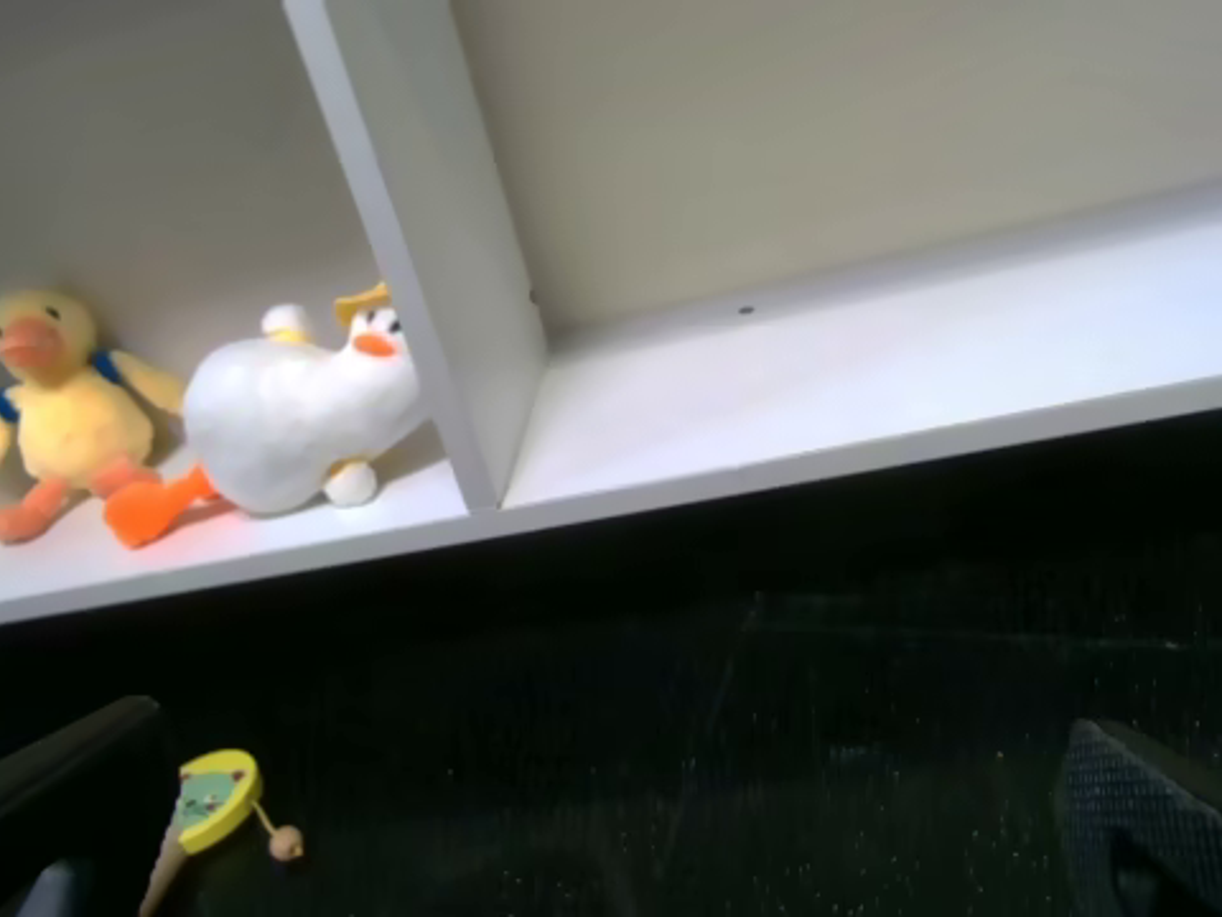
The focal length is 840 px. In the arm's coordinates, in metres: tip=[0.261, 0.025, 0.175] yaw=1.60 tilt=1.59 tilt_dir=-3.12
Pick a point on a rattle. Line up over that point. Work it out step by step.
Rattle: at (220, 796)
Going straight down, the gripper lands: below the image
Gap right in the image ~ -0.196 m
Gap up in the image ~ 0.162 m
Image right, in the arm's axes = (cos(yaw), sin(yaw)) = (cos(1.60), sin(1.60)) = (-0.029, 1.000)
Image up, in the arm's axes = (-sin(yaw), cos(yaw)) = (-1.000, -0.029)
Move = gap right * image right + gap up * image up = -0.196 * (-0.029, 1.000) + 0.162 * (-1.000, -0.029) = (-0.156, -0.201) m
Target = tip + move = (0.261, 0.025) + (-0.156, -0.201) = (0.105, -0.176) m
Length of the move = sqrt((-0.156)**2 + (-0.201)**2) = 0.254 m
Lined up to begin with (within 0.02 m)? 0.254 >= 0.02, so no
